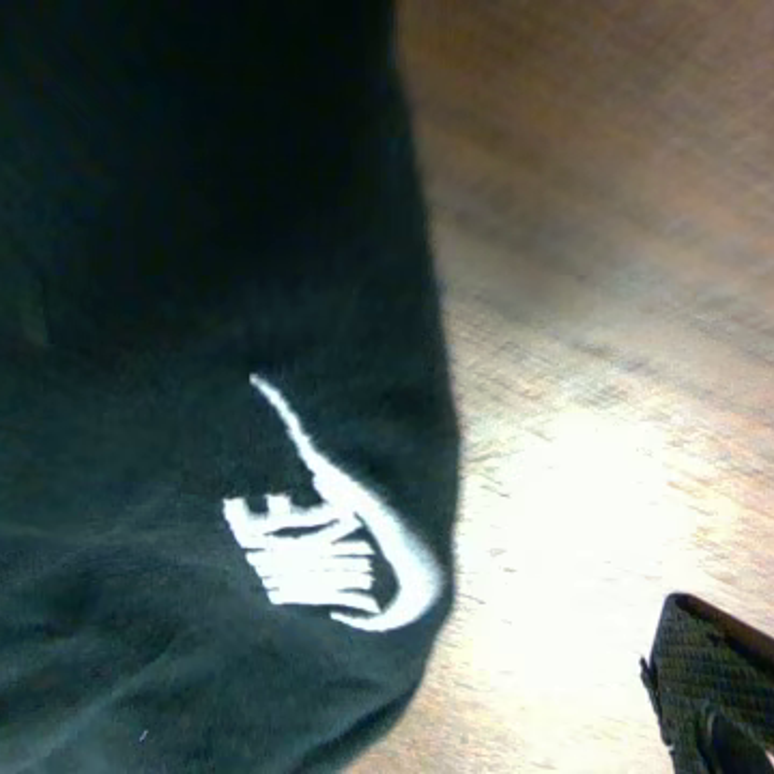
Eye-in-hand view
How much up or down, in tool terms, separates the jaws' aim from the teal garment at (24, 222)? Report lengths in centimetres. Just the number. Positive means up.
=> +4.9
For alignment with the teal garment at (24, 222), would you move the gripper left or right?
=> left
